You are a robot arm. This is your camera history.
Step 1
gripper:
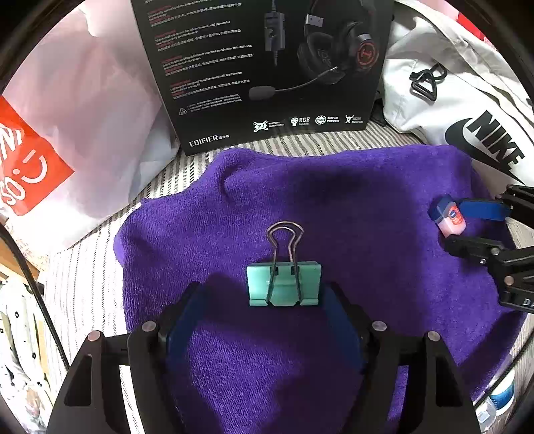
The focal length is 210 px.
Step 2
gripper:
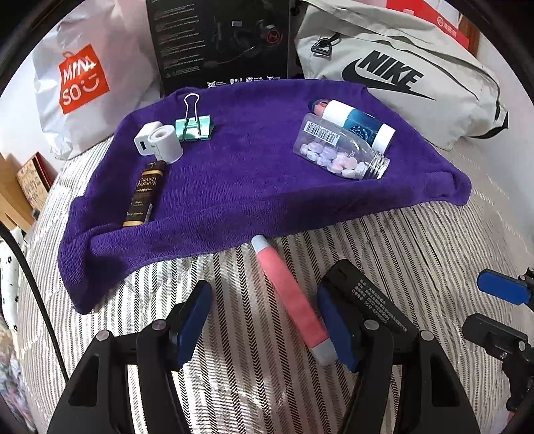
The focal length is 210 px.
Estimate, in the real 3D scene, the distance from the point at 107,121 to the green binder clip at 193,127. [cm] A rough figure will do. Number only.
17
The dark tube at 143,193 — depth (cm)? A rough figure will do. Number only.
15
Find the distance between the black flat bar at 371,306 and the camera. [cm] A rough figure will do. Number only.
10
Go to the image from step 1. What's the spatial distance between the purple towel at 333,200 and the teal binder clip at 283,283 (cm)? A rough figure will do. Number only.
7
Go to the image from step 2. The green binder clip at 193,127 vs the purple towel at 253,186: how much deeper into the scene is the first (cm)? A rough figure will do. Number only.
3
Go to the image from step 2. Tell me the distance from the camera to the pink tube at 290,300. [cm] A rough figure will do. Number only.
11
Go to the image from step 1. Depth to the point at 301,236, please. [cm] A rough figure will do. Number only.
14
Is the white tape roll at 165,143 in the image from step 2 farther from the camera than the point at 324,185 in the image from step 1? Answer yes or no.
yes
